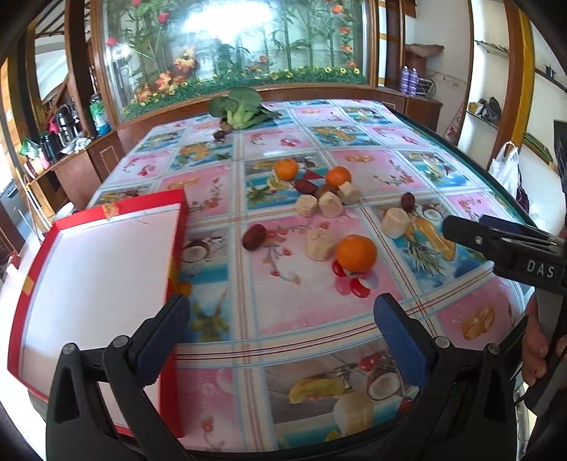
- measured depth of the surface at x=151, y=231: 22.3 cm.
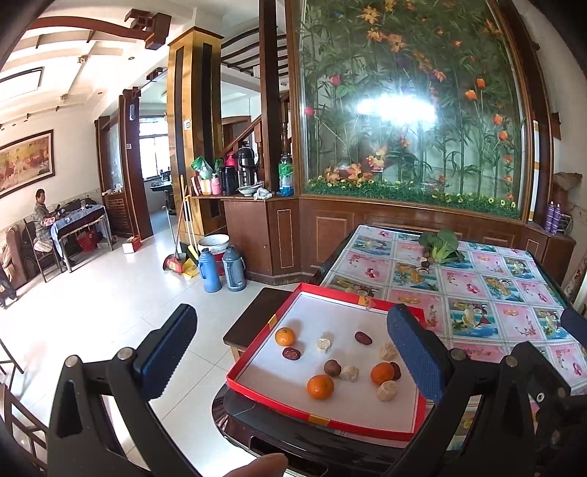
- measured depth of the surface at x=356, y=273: 53.9 cm.
